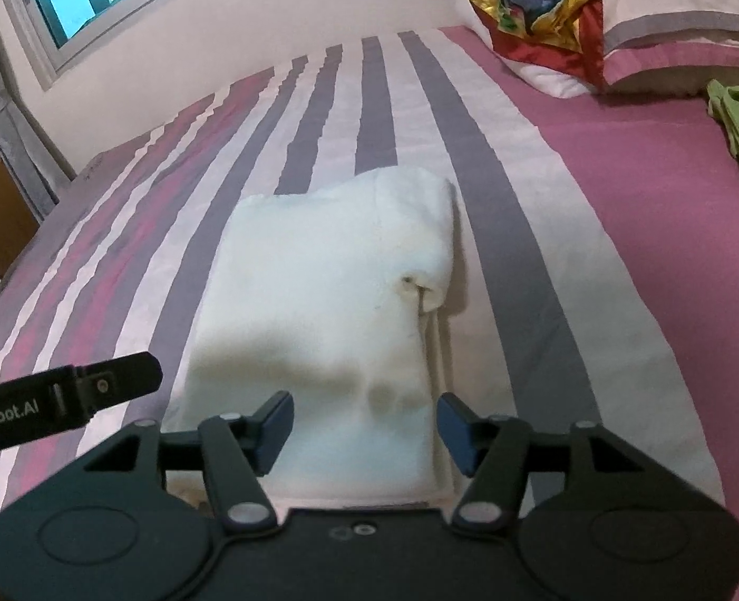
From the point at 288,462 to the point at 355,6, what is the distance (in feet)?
3.685

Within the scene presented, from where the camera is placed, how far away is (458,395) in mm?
221

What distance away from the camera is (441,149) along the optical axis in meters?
0.405

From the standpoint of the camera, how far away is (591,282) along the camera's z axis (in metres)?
0.244

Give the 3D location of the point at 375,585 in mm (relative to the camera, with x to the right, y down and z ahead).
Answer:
(1, 37, 42)

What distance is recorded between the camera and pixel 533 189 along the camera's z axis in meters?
0.322

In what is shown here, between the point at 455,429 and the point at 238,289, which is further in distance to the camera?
the point at 238,289

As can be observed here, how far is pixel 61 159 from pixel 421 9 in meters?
1.366

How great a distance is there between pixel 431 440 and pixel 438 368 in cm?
4.7

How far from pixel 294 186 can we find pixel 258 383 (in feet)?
0.861

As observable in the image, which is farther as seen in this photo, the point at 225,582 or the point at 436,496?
the point at 436,496

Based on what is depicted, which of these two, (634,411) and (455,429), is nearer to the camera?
(455,429)

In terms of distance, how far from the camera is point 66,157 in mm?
1094

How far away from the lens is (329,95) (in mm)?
644

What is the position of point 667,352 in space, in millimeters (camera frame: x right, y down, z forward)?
(188, 32, 194)

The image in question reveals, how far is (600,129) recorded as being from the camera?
1.209 ft

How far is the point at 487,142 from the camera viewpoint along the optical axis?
0.393 meters

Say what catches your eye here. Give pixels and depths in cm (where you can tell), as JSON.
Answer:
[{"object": "striped bedsheet", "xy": [482, 172], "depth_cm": 35.6}, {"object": "white garment", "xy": [324, 288]}]
